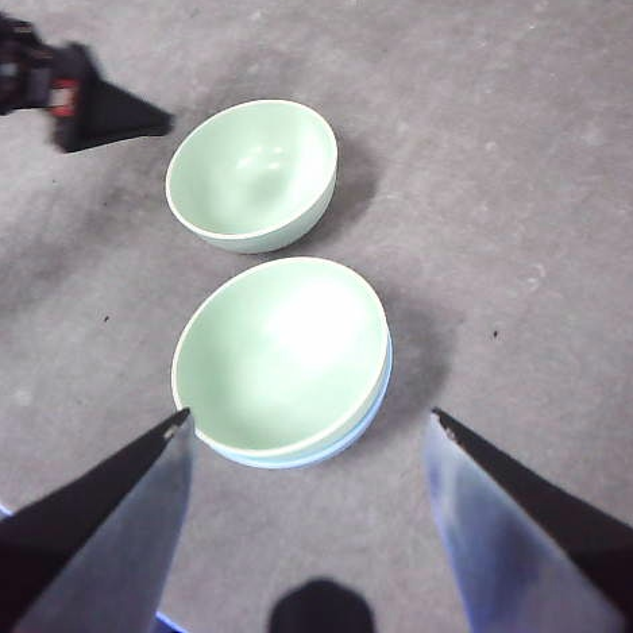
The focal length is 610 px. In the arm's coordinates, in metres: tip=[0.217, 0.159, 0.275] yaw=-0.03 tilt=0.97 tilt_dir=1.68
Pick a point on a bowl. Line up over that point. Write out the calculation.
Bowl: pixel (251, 177)
Spot straight below the gripper: (399, 620)
Error right in the image ~ -0.098 m
Error up in the image ~ 0.332 m
Image right, in the arm's axes = (cos(yaw), sin(yaw)) = (cos(-0.03), sin(-0.03)) = (1.000, -0.030)
Image up, in the arm's axes = (-sin(yaw), cos(yaw)) = (0.030, 1.000)
Move = error right * image right + error up * image up = -0.098 * (1.000, -0.030) + 0.332 * (0.030, 1.000) = (-0.088, 0.335) m
New position = tip + move = (0.217, 0.159) + (-0.088, 0.335) = (0.129, 0.494) m
Distance to move = sqrt((-0.088)**2 + 0.335**2) = 0.346 m
Lined up before the move (within 0.02 m)? 0.346 >= 0.02, so no
